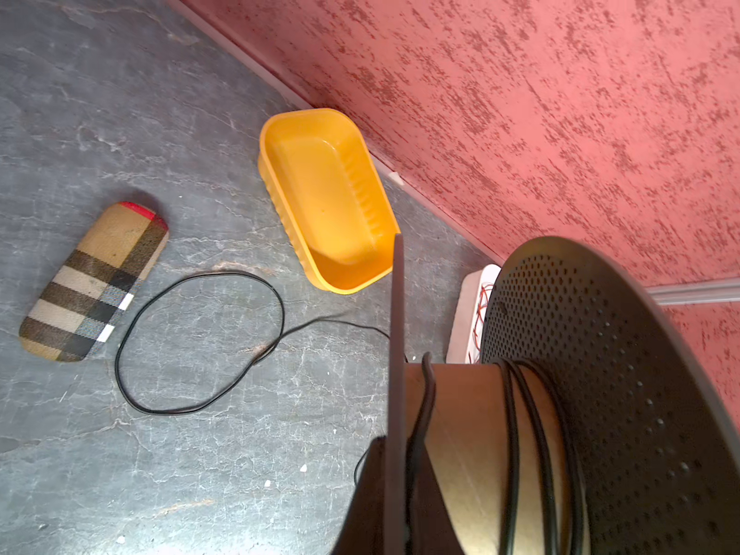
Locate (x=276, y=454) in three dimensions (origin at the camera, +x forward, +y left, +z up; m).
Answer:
(0.430, 0.122, -0.220)

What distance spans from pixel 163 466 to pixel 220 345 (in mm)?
131

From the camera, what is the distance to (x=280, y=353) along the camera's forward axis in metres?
0.450

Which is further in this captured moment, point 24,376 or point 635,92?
point 635,92

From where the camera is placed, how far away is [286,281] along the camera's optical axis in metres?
0.467

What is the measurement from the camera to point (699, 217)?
47.4 centimetres

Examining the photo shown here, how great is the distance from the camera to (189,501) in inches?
14.81

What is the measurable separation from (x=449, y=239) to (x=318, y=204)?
0.994 ft

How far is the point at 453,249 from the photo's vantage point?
66.9 cm

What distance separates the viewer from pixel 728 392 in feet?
1.818

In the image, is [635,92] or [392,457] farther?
[635,92]

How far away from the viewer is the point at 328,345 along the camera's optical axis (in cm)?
48.8

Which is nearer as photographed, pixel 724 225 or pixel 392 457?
pixel 392 457

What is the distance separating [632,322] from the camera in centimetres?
7.6

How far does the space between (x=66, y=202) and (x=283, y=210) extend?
0.215 metres

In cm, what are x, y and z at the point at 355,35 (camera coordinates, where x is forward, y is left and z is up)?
(41.2, 1.7, 29.8)

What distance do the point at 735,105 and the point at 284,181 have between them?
1.869ft

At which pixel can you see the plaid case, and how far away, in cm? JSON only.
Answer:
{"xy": [94, 283], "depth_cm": 32.9}

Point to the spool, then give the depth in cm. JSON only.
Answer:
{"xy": [628, 408], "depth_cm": 7.7}
